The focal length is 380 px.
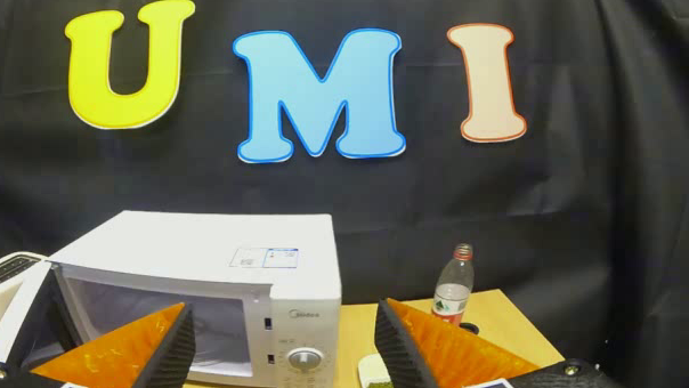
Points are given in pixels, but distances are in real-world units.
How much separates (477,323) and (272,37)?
0.758 m

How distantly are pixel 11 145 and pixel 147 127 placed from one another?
382mm

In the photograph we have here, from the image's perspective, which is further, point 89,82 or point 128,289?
point 89,82

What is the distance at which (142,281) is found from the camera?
1.271 feet

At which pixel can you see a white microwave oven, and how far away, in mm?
(234, 274), 413 mm

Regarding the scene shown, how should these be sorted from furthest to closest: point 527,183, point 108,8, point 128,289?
point 527,183, point 108,8, point 128,289

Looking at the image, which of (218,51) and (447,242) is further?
(447,242)

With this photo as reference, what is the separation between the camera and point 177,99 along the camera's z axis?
64.4 centimetres

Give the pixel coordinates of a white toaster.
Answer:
[0, 282]

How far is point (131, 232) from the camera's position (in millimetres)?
511

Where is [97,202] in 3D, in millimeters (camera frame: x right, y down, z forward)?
(-527, 35, 658)

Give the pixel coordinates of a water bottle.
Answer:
(453,284)

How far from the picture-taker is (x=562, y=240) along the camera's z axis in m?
0.796

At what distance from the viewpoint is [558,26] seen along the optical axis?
705 millimetres

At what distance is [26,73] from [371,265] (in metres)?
0.936

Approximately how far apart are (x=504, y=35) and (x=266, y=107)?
57.2 centimetres

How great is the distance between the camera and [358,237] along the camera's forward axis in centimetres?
75.2

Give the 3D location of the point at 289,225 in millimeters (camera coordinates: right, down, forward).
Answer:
(-89, 59, 589)

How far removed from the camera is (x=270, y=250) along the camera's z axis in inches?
19.31

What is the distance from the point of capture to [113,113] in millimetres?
618
